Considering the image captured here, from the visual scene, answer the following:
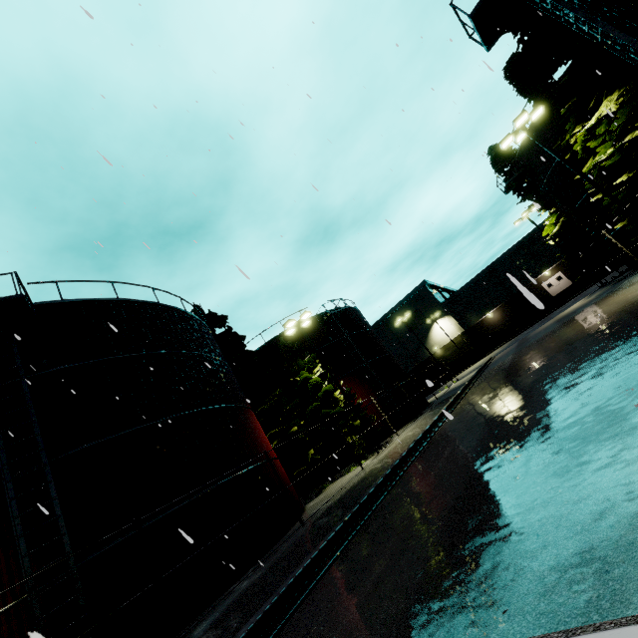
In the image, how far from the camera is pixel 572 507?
3.34 metres

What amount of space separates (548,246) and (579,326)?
126 feet

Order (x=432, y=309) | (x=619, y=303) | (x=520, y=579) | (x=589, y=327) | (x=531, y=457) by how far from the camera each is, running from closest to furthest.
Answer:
1. (x=520, y=579)
2. (x=531, y=457)
3. (x=589, y=327)
4. (x=619, y=303)
5. (x=432, y=309)

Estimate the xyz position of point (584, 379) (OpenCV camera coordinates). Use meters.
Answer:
(5.99, 1.36, 7.19)

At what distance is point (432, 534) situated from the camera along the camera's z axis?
15.9 ft

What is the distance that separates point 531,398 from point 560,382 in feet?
2.63

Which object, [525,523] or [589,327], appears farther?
[589,327]

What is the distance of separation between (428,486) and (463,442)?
243 centimetres

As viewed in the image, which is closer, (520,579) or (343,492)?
(520,579)

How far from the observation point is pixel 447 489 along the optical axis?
6.23 metres

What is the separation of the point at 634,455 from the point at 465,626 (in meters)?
2.59

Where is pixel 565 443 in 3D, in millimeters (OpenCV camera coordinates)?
(3740, 1881, 4836)

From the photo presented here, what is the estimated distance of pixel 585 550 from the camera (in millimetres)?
2711

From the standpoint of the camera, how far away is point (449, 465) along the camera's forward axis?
775 centimetres

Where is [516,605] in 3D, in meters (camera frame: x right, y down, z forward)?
(1.64, 2.37, 2.64)

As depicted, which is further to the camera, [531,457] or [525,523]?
[531,457]

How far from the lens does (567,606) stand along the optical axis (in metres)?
2.34

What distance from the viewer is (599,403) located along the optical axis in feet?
17.8

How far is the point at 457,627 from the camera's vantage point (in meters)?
2.83

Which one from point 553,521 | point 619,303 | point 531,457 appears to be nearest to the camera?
point 553,521

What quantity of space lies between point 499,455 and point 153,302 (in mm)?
15738

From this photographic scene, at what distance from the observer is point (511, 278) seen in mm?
1452

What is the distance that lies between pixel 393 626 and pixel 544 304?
5478cm
